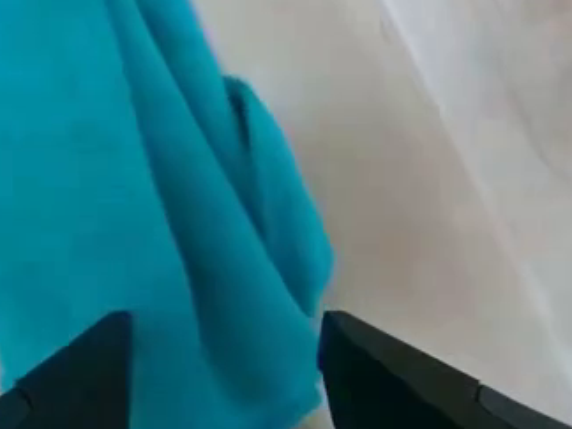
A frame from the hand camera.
<question>How far does the point at (383, 405) lie from the point of view of this shot?
A. 16.1 inches
B. 5.6 inches
C. 9.5 inches
D. 3.3 inches</question>
<answer>D</answer>
<question>Give an estimate of the distance between the point at (383, 405) and the point at (202, 73).
A. 1.7 inches
B. 3.6 inches</question>
<answer>B</answer>
<question>What distance separates the point at (452, 50) from the point at (484, 375)?
A. 6.1 inches
B. 3.2 inches
C. 1.7 inches</question>
<answer>B</answer>
<question>The point at (22, 403) vs the point at (408, 161), which is nearer the lens?
A. the point at (22, 403)
B. the point at (408, 161)</question>
<answer>A</answer>
